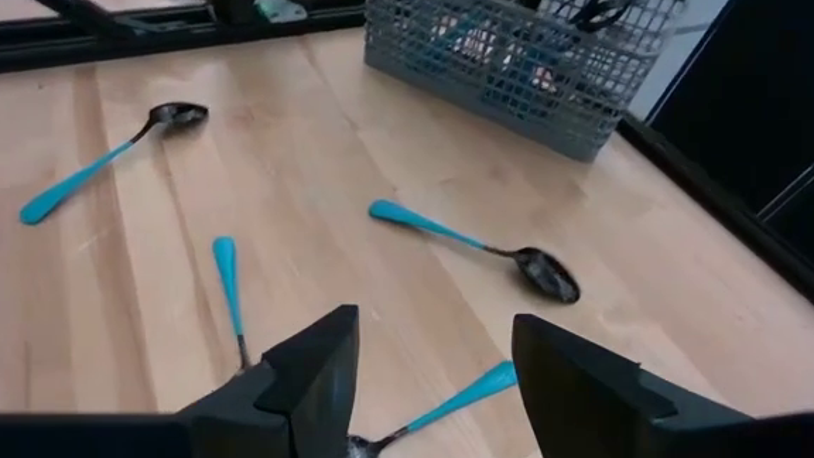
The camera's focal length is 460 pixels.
Q: Horizontally speaking, is the bright light-blue handle at x=41, y=205 right of the tool tip? Return a boolean.
A: false
Q: What move in the plane perpendicular to the gripper's axis makes the tool tip face the spoon at x=178, y=116 head-on in mm?
A: 232 mm to the left, 12 mm up
Q: How deep is the bright light-blue handle at x=41, y=205 relative to the fingertips, in the gripper's pointing direction in mm?
A: 269 mm
